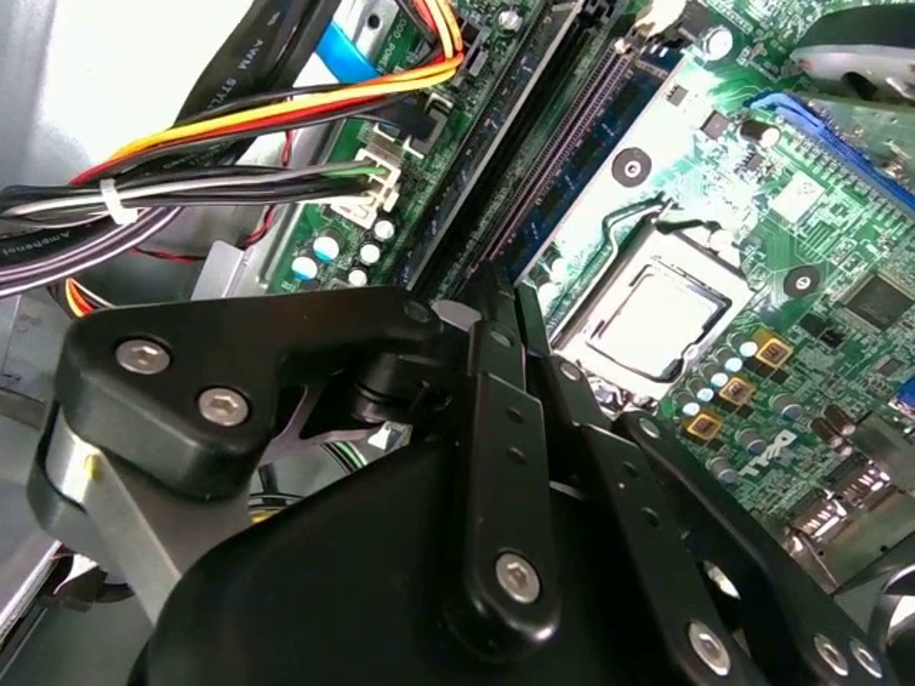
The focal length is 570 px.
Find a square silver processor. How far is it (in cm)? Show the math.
Position in the image: (665, 300)
Endpoints: (603, 378), (705, 251)
Span in pixels = sqrt((705 - 603)^2 + (378 - 251)^2) = 163 px
True span: about 5.4 cm
Depth = focal length * true span / span in pixels = 570 * 5.4 / 163 = 18.9 cm
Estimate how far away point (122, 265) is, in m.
0.192
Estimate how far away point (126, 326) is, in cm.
7.9
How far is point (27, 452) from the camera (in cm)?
13.3
